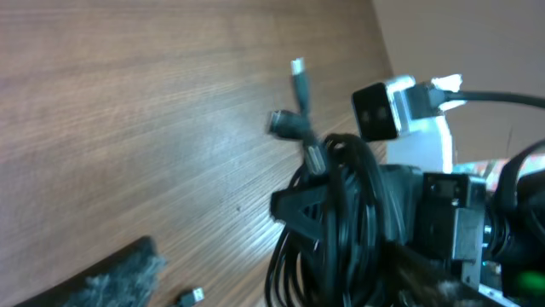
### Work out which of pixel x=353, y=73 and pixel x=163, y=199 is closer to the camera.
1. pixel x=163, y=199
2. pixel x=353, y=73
1

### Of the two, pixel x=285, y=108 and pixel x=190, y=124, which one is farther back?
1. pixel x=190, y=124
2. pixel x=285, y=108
2

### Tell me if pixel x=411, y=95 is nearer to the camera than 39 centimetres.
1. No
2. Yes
2

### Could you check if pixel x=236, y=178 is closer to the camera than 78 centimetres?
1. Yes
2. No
1

